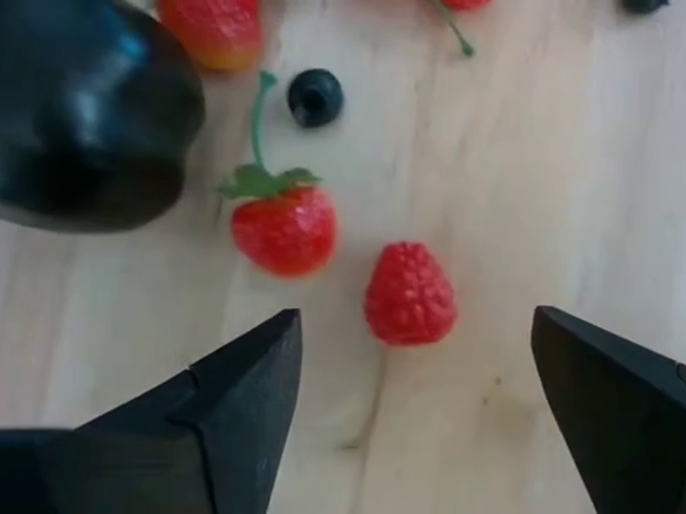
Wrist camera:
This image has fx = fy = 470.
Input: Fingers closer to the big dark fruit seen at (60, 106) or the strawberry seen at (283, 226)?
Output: The strawberry.
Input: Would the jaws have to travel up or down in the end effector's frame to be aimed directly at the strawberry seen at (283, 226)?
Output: Up.
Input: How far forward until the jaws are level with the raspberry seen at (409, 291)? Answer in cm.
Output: Around 1.0 centimetres.
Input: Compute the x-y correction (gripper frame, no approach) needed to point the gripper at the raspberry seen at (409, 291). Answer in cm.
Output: Left by 0.4 centimetres, then up by 0.6 centimetres.
